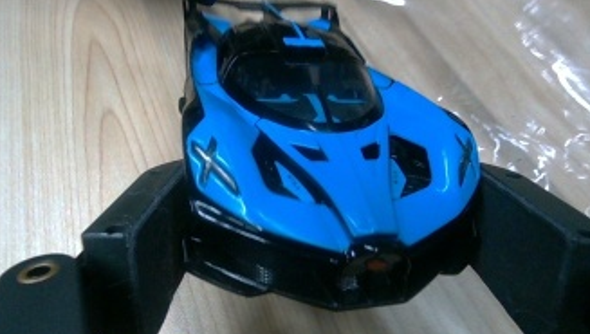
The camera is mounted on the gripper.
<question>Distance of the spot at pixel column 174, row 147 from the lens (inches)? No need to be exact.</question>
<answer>About 6 in.</answer>
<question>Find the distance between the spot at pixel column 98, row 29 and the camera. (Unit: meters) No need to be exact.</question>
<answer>About 0.20 m.</answer>
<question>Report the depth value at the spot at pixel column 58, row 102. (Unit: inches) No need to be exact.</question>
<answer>About 7 in.</answer>
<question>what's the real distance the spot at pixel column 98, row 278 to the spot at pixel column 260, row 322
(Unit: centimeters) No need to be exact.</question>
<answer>About 7 cm.</answer>
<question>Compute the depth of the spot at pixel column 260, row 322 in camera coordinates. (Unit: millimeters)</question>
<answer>About 128 mm.</answer>
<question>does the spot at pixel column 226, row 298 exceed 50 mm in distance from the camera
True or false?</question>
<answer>True.</answer>
